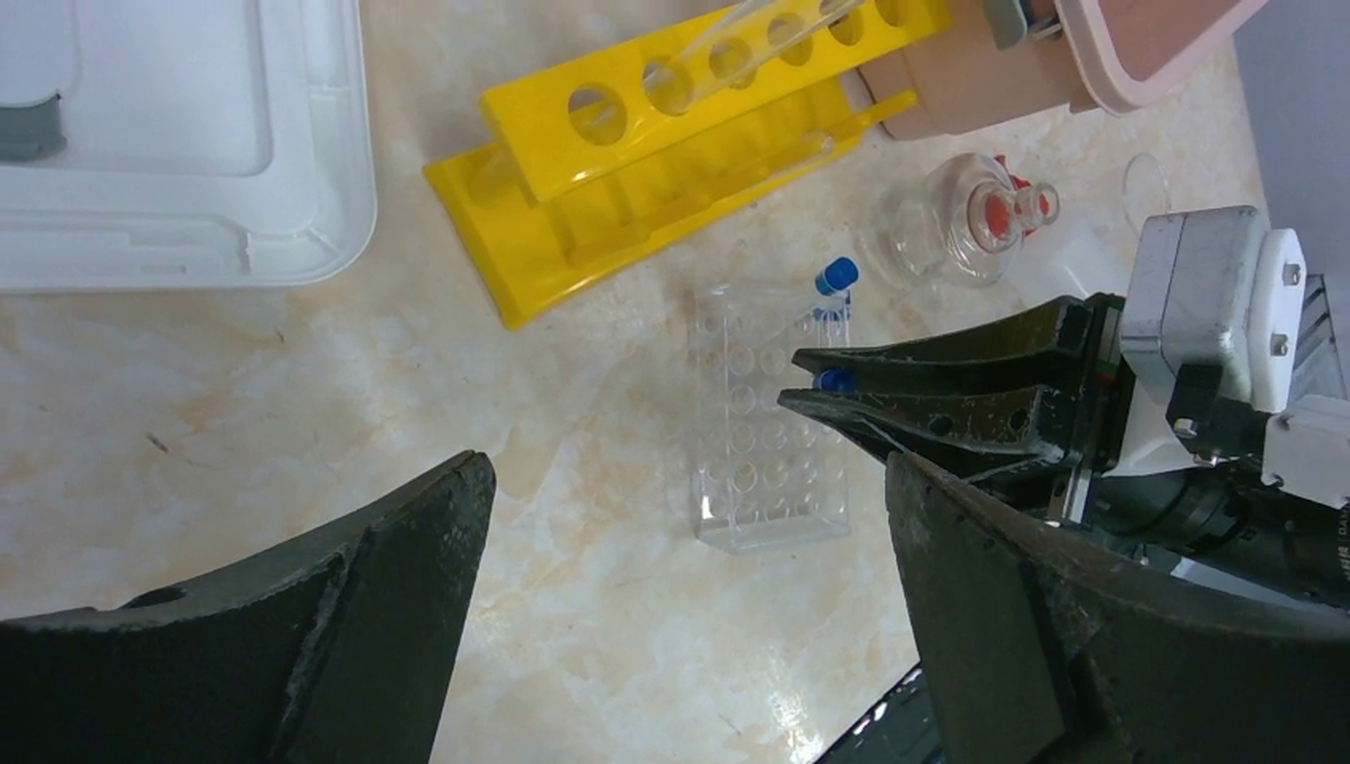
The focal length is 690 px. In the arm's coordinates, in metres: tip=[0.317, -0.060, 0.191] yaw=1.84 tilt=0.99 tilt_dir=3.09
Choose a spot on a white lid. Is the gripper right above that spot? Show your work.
White lid: at (204, 190)
Going straight down, the gripper lands at: (511, 440)
Gap right in the image ≈ -0.117 m
Gap up in the image ≈ 0.094 m
Image right, in the arm's axes = (cos(yaw), sin(yaw)) = (cos(1.84), sin(1.84)) = (-0.266, 0.964)
Image up, in the arm's axes = (-sin(yaw), cos(yaw)) = (-0.964, -0.266)
Move = gap right × image right + gap up × image up = -0.117 × (-0.266, 0.964) + 0.094 × (-0.964, -0.266) = (-0.059, -0.138) m
Target = tip + move = (0.317, -0.060) + (-0.059, -0.138) = (0.258, -0.198) m
Length of the move = √((-0.059)² + (-0.138)²) = 0.150 m
Lined up (within 0.02 m)? 0.150 ≥ 0.02, so no
